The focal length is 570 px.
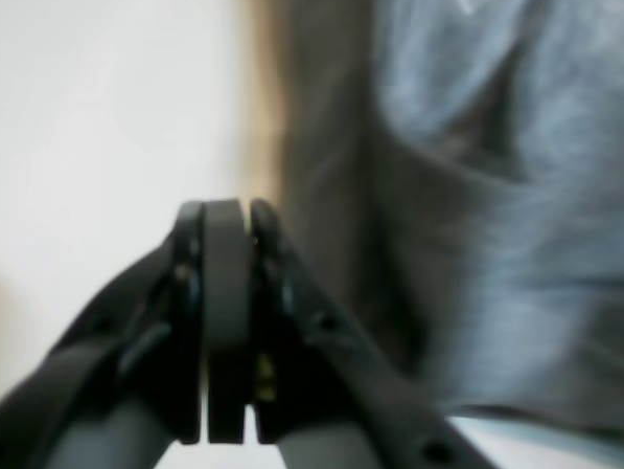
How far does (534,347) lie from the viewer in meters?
0.195

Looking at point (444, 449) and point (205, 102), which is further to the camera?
point (205, 102)

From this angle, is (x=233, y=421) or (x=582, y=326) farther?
(x=582, y=326)

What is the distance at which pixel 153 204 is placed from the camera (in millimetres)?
183

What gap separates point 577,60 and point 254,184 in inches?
4.62

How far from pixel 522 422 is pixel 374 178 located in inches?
3.82

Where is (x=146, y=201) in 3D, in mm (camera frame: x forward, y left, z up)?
(183, 55, 11)

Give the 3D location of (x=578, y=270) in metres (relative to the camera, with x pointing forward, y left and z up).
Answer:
(0.200, -0.085, -0.012)

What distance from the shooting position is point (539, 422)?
204mm

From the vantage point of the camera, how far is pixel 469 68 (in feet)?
0.653

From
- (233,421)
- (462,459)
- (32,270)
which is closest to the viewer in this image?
(462,459)

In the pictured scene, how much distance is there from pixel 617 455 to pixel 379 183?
0.125 m

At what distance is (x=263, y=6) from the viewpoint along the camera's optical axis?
0.212 metres

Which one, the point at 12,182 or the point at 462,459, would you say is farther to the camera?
the point at 12,182

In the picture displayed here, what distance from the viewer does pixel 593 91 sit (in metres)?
0.212

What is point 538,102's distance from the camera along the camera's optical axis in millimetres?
203

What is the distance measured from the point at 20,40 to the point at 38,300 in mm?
92

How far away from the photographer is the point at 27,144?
17.8 cm

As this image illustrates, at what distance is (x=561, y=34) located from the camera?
211mm

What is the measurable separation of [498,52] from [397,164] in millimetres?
54

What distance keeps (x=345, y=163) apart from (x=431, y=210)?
3.1cm

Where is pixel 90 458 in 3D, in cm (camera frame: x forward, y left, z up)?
(6.6, 2.8, -2.8)

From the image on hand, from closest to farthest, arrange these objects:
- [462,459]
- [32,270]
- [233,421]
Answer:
[462,459]
[233,421]
[32,270]
